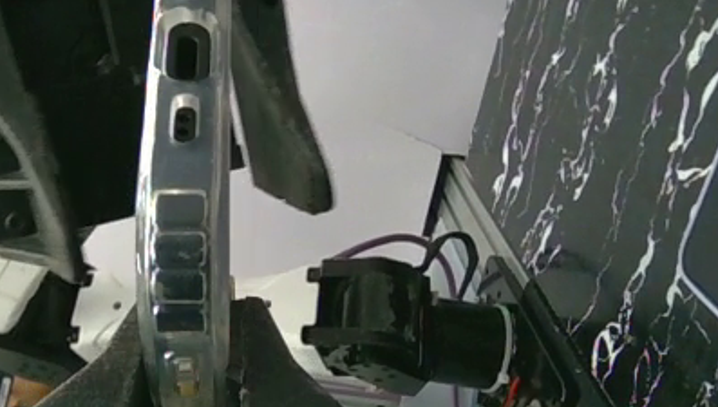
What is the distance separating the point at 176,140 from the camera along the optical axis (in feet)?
0.31

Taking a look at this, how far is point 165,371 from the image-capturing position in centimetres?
9.3

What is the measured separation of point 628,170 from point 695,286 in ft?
0.40

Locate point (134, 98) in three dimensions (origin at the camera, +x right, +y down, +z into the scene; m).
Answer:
(-0.078, -0.036, 0.264)

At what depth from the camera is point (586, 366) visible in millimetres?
484

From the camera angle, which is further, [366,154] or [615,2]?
[366,154]

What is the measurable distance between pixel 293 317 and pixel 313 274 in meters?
0.03

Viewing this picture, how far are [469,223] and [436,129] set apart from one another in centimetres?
12.6

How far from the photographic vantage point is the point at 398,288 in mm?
546

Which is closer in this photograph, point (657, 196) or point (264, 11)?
point (264, 11)

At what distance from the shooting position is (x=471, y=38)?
31.96 inches

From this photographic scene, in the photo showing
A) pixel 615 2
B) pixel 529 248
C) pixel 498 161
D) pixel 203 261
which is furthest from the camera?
pixel 498 161

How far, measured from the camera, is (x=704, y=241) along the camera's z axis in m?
0.37

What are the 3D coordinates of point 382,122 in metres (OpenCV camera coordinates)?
(0.021, -0.085, 0.837)

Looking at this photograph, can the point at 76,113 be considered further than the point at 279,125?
Yes

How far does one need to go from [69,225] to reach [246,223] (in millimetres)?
676

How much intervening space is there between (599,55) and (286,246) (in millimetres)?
442

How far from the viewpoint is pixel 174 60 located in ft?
0.33

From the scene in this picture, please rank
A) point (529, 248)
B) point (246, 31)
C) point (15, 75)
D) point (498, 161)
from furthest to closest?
point (498, 161) → point (529, 248) → point (246, 31) → point (15, 75)

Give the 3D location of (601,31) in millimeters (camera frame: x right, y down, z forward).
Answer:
(157, -113, 548)

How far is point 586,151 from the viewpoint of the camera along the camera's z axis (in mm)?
536

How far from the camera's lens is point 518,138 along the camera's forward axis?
0.67 metres

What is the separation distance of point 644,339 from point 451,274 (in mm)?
344
